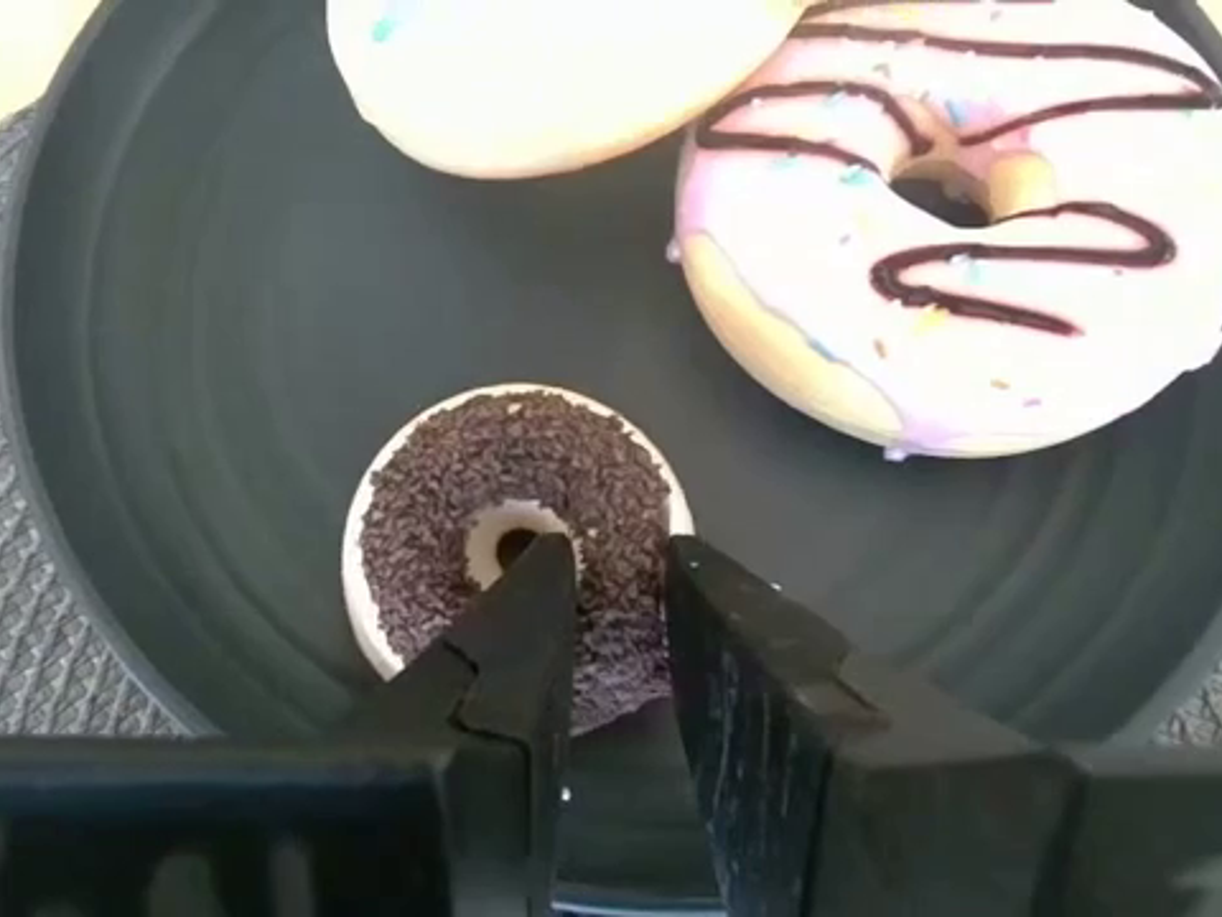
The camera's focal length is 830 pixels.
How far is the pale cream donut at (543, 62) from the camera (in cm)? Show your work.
Actual size: about 5.7 cm
Opposite edges: (347, 89), (731, 89)
Size in pixels = 731 - 347 = 384 px
Depth = focal length * actual size / size in pixels = 830 * 5.7 / 384 = 12.3 cm
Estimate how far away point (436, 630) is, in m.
0.106
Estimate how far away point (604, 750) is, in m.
0.114
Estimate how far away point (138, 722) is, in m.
0.131
